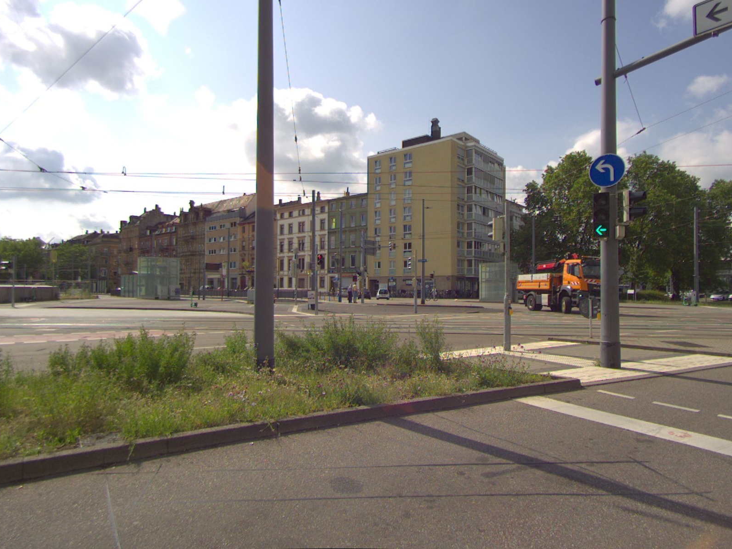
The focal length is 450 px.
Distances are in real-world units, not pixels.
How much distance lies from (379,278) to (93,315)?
5755 cm

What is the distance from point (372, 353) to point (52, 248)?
44670mm

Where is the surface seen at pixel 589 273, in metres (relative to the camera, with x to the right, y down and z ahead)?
(13.69, -0.03, 28.56)

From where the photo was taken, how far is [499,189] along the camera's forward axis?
78.3 m

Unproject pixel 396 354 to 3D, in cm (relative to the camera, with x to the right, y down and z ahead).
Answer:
(54, 137, 807)

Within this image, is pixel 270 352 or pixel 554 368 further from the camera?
pixel 554 368

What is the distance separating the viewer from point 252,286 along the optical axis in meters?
6.26

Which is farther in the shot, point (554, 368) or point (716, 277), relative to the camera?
point (716, 277)

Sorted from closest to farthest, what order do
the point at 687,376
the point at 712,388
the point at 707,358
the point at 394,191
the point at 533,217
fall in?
the point at 712,388
the point at 687,376
the point at 707,358
the point at 533,217
the point at 394,191

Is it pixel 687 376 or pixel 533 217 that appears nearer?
pixel 687 376

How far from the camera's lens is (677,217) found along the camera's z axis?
61.6 meters

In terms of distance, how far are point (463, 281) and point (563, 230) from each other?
1563 centimetres

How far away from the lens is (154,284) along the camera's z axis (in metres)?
44.9

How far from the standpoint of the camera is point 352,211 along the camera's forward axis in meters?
78.8

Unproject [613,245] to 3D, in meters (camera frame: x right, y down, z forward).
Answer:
(33.96, -3.87, 64.06)

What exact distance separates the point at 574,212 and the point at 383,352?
61.1 m

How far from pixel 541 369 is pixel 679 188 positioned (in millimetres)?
77382

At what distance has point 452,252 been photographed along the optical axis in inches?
2656

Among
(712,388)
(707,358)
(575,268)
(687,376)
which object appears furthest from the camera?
(575,268)

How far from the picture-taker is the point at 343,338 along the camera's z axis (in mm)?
7608

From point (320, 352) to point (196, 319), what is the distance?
439 inches

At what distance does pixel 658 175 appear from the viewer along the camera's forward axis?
63518mm

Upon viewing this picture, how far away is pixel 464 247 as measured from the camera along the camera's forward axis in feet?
230
